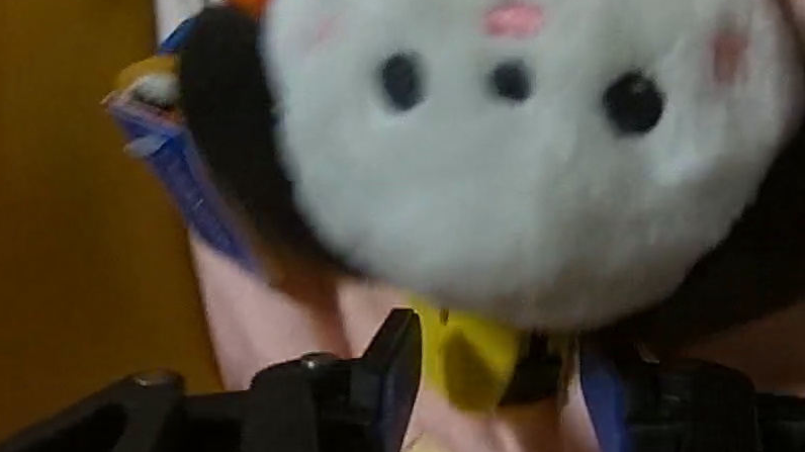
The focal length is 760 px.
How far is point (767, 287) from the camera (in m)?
0.106
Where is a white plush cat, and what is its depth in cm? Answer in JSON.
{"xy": [535, 66], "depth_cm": 8.4}
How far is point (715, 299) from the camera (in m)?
0.107
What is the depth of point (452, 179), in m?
0.089
